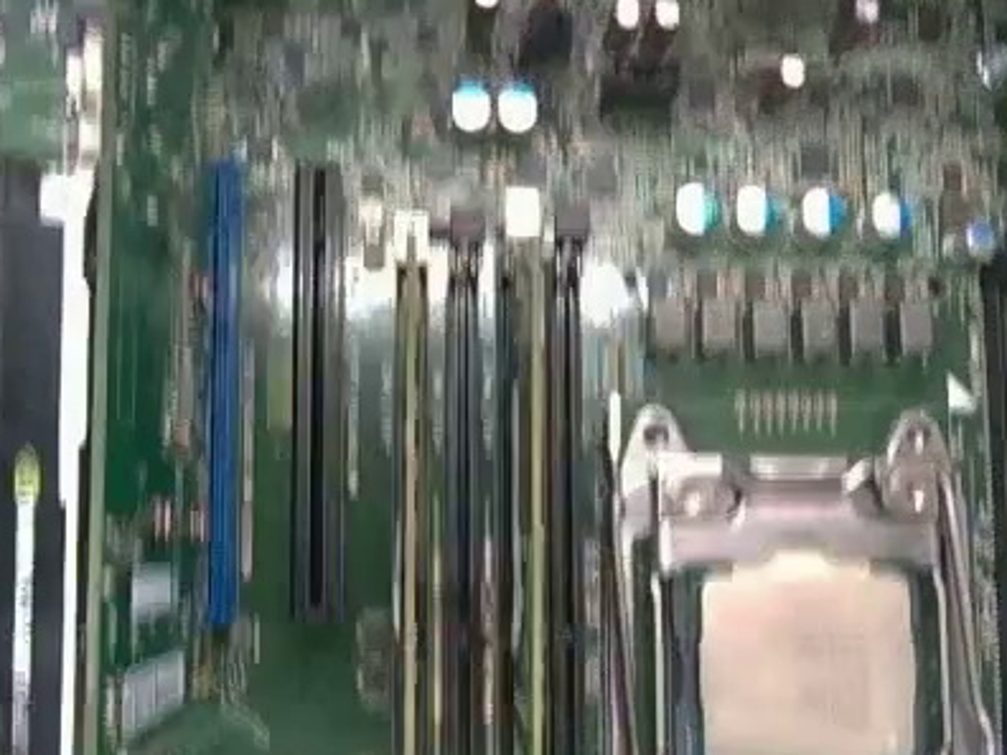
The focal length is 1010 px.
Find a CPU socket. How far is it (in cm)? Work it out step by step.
Location: (799, 631)
Opposite edges: (619, 662), (977, 662)
Span in the image = 977 - 619 = 358 px
Actual span: about 7.4 cm
Depth = focal length * actual span / span in the image = 1010 * 7.4 / 358 = 20.9 cm
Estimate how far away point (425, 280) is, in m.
0.200
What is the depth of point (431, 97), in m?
0.209
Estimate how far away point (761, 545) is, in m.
0.201
